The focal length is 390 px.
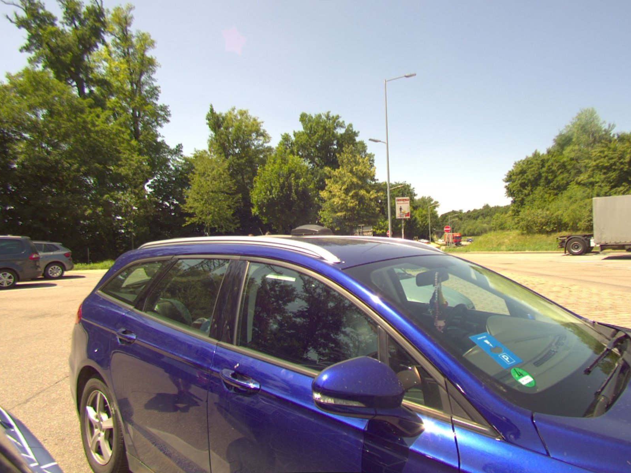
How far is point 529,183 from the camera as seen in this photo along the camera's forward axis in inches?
1776

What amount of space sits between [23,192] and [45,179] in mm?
1558

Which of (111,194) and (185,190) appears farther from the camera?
(185,190)

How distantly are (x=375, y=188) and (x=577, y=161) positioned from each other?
116ft

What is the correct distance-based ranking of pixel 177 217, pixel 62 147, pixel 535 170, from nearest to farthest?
pixel 62 147 < pixel 177 217 < pixel 535 170

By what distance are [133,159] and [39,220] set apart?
294 inches

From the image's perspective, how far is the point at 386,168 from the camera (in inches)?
1062

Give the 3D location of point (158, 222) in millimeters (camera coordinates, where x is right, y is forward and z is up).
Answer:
(-15440, 39402, 1300)

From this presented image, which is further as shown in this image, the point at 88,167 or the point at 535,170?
the point at 535,170

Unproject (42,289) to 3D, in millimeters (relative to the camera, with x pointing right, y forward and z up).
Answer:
(-8945, 13241, -1687)

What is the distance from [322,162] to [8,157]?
4970 centimetres

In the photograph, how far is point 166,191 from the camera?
37769 millimetres

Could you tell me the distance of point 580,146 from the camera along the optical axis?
139ft

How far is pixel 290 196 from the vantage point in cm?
3500

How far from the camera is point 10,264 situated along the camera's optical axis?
13096 mm

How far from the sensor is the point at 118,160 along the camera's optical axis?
94.7 feet

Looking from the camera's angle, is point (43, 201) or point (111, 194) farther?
point (111, 194)

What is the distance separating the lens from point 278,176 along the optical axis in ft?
116

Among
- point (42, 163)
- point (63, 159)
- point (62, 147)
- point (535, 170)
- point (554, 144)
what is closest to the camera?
point (42, 163)

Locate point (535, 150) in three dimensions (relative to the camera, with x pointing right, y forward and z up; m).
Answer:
(26.87, 47.10, 10.16)

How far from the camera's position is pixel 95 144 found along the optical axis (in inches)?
1049

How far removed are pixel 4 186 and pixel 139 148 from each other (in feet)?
39.6

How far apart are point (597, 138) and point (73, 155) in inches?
1952
